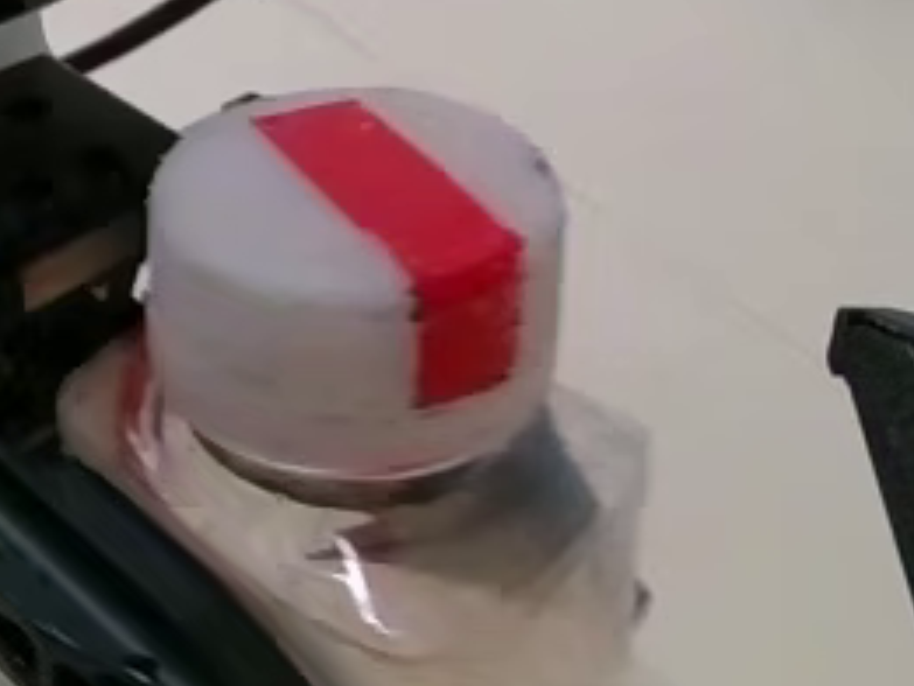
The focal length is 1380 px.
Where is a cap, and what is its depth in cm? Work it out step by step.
Position in the image: (358, 246)
Endpoints: (152, 281), (558, 281)
Span in pixels = 558 - 152 = 406 px
Physical span ≈ 3.5 cm
Distance from the camera = focal length × physical span / span in pixels = 1380 × 3.5 / 406 = 11.9 cm
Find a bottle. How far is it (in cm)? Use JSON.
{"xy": [334, 411], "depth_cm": 11.5}
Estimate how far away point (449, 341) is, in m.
0.111
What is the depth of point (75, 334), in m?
0.173
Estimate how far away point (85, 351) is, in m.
0.174
